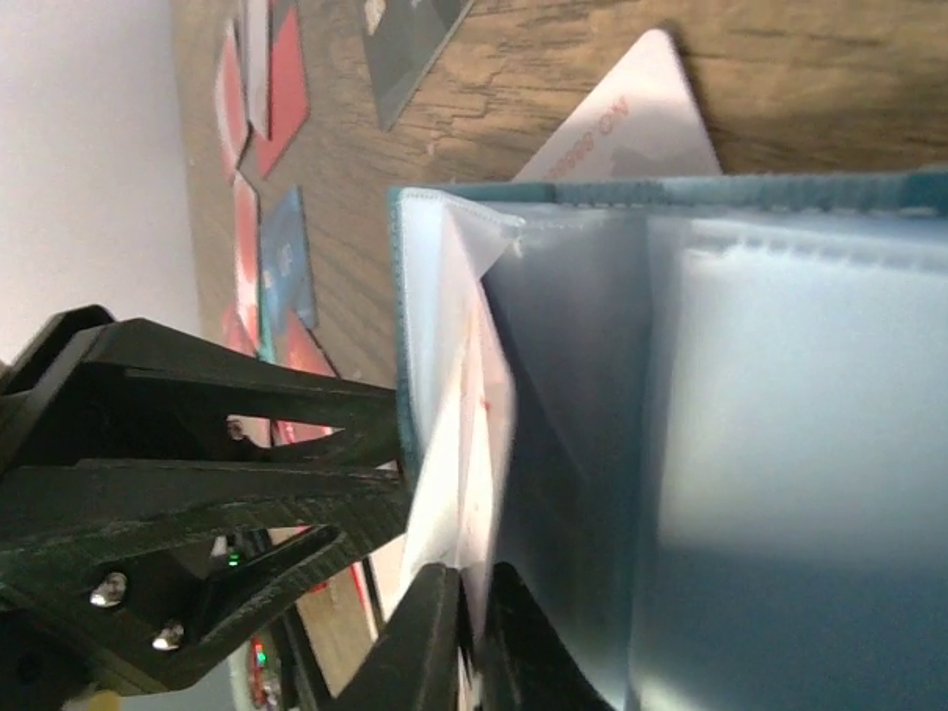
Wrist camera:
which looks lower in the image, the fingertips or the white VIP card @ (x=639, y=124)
The fingertips
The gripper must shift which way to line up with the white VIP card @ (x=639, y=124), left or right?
right
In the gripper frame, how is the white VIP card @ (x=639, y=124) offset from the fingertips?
Right: 2.2 cm / up: 6.8 cm / forward: 1.3 cm
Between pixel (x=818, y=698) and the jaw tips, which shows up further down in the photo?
Pixel (x=818, y=698)
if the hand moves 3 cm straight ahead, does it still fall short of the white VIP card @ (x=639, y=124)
No
